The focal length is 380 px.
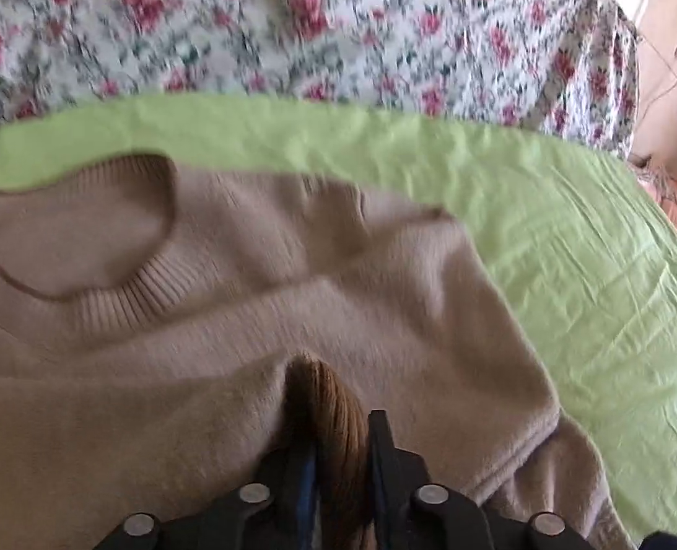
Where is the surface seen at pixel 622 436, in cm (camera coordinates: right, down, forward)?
(19.1, 10.0, 18.7)

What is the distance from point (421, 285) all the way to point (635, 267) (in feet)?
1.009

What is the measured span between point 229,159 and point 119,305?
140 millimetres

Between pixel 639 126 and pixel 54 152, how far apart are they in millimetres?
1594

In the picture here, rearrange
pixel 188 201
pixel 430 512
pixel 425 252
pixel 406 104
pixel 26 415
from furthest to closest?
pixel 406 104, pixel 425 252, pixel 188 201, pixel 26 415, pixel 430 512

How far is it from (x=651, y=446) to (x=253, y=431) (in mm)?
268

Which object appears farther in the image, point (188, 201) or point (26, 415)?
point (188, 201)

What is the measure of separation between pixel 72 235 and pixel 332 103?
0.887ft

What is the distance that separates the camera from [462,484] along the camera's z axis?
13.9 cm

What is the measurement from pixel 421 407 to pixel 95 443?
0.494 feet

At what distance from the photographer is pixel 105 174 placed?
0.198m

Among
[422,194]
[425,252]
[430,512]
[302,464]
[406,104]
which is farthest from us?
[406,104]

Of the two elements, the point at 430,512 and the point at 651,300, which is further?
the point at 651,300

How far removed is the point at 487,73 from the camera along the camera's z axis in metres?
0.423

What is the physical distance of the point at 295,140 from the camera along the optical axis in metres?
0.303

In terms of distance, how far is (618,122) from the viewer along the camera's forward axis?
568mm

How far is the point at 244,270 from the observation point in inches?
7.88

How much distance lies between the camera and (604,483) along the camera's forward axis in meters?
0.147

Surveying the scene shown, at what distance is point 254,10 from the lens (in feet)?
0.886

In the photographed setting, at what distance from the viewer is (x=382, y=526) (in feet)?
0.225

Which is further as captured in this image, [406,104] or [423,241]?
[406,104]

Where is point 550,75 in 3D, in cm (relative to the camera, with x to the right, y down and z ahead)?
(31.7, -31.6, 46.4)

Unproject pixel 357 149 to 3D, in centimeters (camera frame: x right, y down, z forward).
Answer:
(1.6, -11.0, 32.3)
